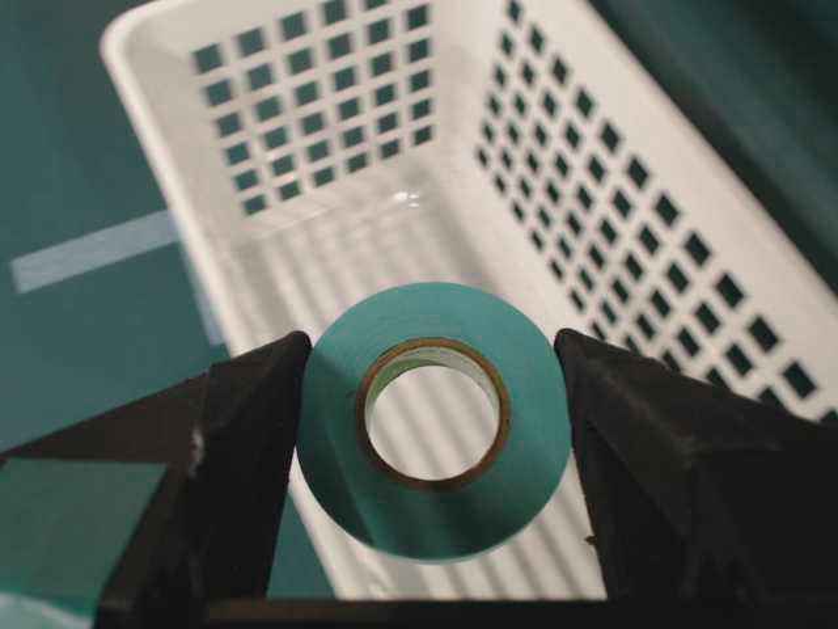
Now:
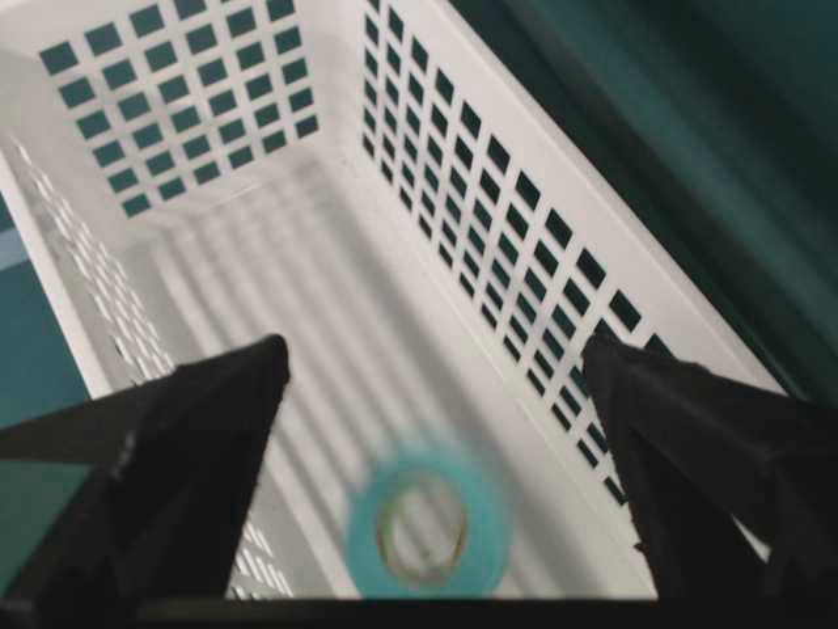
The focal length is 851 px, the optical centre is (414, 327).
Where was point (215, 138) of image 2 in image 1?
[337, 143]
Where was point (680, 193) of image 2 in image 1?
[794, 223]
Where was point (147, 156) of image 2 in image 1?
[272, 157]
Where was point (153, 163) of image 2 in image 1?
[277, 164]
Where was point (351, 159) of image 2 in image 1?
[462, 169]
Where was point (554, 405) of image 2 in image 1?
hidden
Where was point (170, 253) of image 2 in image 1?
[282, 252]
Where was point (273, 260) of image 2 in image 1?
[381, 265]
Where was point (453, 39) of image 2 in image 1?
[603, 62]
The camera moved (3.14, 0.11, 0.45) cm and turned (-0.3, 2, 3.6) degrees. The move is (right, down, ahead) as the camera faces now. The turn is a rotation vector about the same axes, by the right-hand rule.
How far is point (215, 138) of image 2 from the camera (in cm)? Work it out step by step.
In image 1: (337, 143)
Lens distortion: small
Without the rotation = (337, 143) rotated by (0.3, -2, -3.6) degrees = (295, 144)
Disparity in x = 295 − 215 = 80 px
Pixels from centre = 295 − 414 = -119 px
Depth = (focal length × move right − pixels from centre × move ahead) / disparity = (851 × 3.14 − (-119) × 0.45) / 80 = (2672.14 − (-53.55)) / 80 = 2725.69 / 80 = 34.1 cm
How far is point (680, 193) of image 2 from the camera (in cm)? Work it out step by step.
In image 1: (794, 223)
Lens distortion: small
Without the rotation = (794, 223) rotated by (0.3, -2, -3.6) degrees = (752, 198)
Disparity in x = 752 − 680 = 72 px
Pixels from centre = 752 − 414 = 338 px
Depth = (focal length × move right − pixels from centre × move ahead) / disparity = (851 × 3.14 − 338 × 0.45) / 72 = (2672.14 − 152.1) / 72 = 2520.04 / 72 = 35.0 cm
